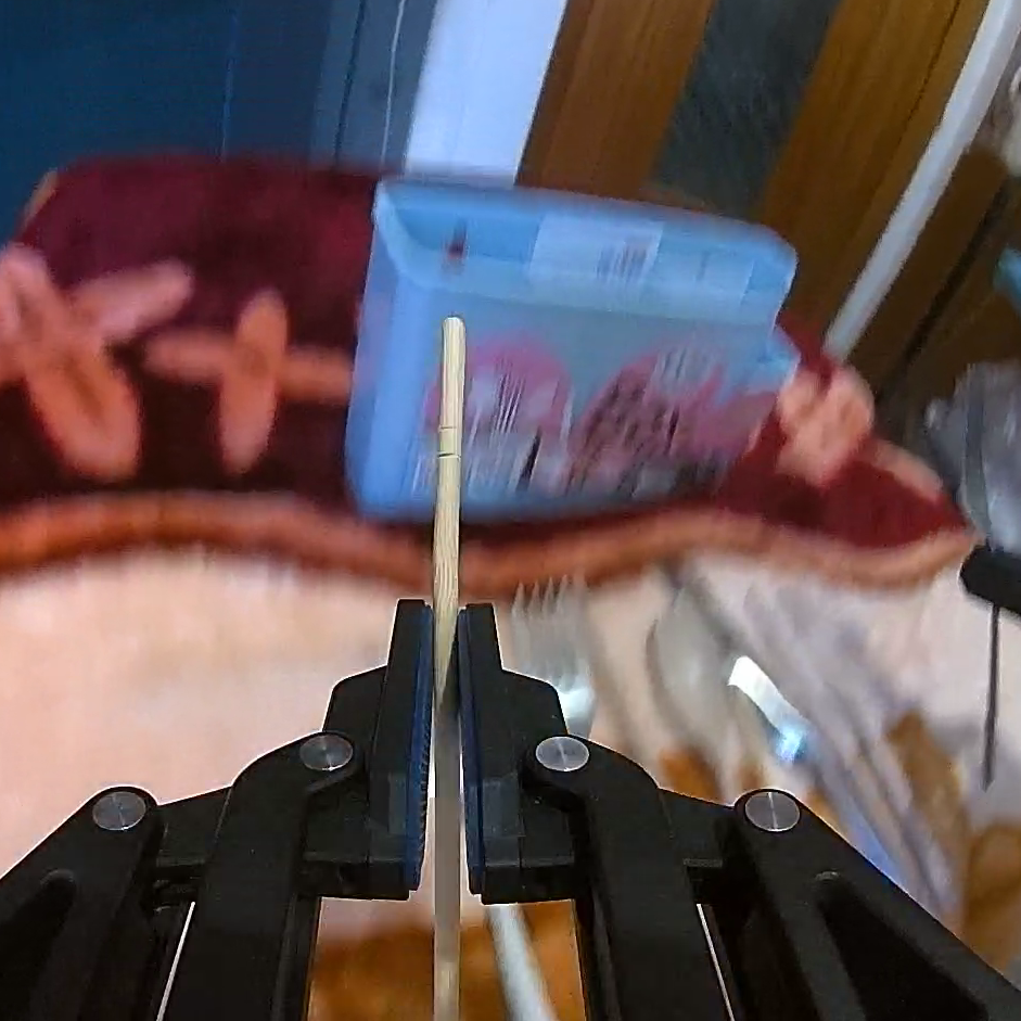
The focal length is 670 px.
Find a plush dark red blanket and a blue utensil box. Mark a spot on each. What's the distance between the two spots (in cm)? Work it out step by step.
Plush dark red blanket: pixel (142, 377), depth: about 27.7 cm
Blue utensil box: pixel (625, 353), depth: about 22.8 cm
Difference in the image plane: about 19.9 cm
Depth difference = 27.7 - 22.8 = 4.9 cm
Total distance = sqrt(difference in the image plane^2 + depth difference^2) = sqrt(19.9^2 + 4.9^2) = 20.5 cm
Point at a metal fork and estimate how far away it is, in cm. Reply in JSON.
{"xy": [547, 622], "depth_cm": 23.5}
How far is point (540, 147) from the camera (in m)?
1.414
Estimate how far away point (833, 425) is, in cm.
39.3
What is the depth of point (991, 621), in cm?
28.4
